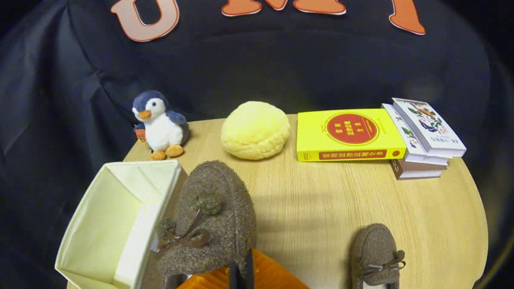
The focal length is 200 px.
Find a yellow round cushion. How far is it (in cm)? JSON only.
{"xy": [255, 129], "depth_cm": 42.5}
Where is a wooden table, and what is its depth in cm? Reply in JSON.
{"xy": [322, 205], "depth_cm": 37.6}
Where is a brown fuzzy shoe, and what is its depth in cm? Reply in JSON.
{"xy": [211, 220], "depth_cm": 13.6}
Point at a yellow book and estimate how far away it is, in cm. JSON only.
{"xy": [349, 134], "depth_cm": 42.4}
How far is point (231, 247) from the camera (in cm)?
12.2
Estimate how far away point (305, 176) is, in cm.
43.4
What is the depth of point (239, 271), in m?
0.11
